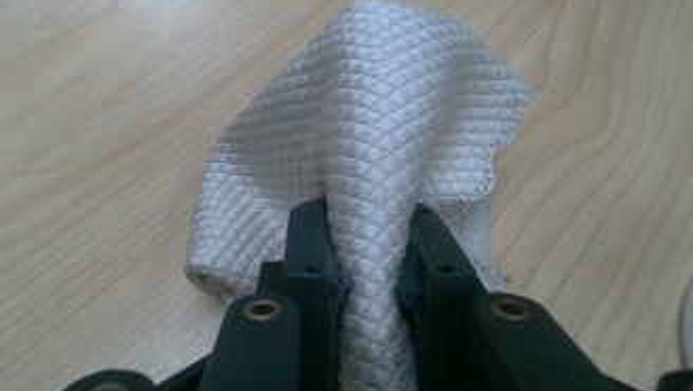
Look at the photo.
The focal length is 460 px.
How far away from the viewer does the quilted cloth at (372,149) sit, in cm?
8.1
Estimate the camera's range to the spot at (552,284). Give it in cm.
13.8
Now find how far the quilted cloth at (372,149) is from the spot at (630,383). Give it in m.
0.103
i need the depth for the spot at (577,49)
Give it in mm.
183
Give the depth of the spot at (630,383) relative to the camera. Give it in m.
0.126
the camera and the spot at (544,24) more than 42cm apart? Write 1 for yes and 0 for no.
0
